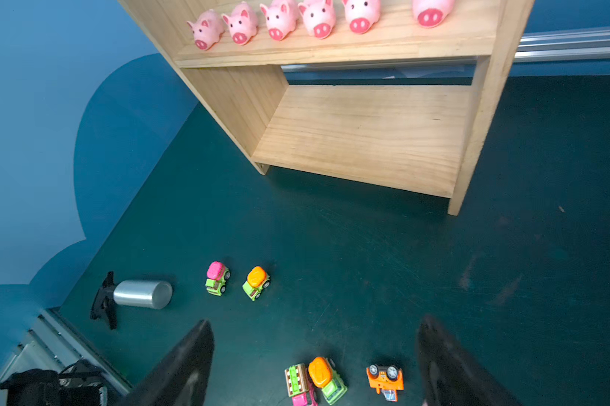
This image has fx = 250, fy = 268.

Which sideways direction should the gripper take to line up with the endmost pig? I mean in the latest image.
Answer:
left
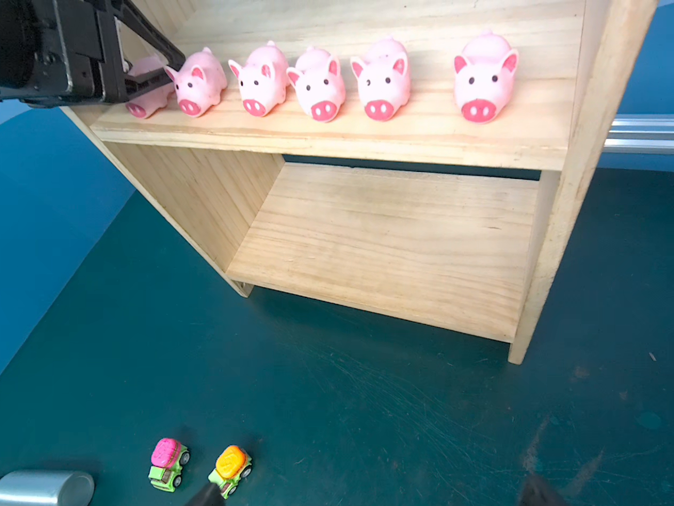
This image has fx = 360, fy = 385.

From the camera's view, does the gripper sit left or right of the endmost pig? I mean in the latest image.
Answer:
left
